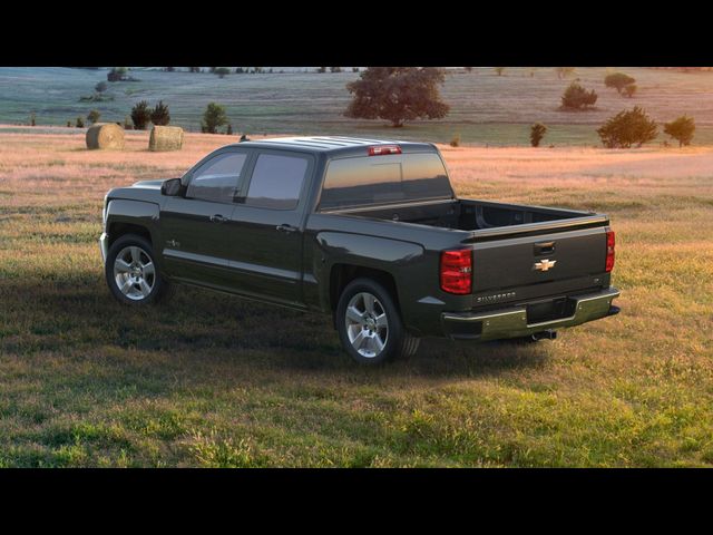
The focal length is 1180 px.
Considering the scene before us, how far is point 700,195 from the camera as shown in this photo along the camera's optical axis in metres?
27.7

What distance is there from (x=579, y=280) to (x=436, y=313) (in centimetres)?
145

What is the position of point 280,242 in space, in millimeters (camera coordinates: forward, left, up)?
(10508, 679, 223)

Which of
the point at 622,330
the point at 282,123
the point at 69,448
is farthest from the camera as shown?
the point at 282,123

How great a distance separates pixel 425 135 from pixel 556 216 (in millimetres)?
57212

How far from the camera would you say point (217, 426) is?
792cm

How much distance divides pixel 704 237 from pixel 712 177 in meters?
15.4

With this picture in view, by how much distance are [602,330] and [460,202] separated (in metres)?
1.83

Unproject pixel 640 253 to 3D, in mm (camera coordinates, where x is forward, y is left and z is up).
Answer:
(16672, -4003, 197)

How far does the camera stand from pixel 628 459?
24.4ft

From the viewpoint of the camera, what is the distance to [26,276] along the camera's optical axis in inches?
542

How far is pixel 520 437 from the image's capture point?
25.5 feet

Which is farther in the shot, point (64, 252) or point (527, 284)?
point (64, 252)

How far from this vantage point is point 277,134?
212 feet

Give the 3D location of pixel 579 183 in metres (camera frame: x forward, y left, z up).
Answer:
(30.48, -5.77, 2.17)

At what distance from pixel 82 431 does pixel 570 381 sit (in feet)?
12.6

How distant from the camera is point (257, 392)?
8.83 metres

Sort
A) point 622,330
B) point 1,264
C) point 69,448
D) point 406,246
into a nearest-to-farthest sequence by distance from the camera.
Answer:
point 69,448, point 406,246, point 622,330, point 1,264

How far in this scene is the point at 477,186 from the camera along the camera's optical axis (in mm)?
28594

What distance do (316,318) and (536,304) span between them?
9.62ft

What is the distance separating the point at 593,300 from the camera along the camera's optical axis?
9898 mm

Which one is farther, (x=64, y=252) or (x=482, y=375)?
(x=64, y=252)

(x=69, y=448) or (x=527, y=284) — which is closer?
(x=69, y=448)
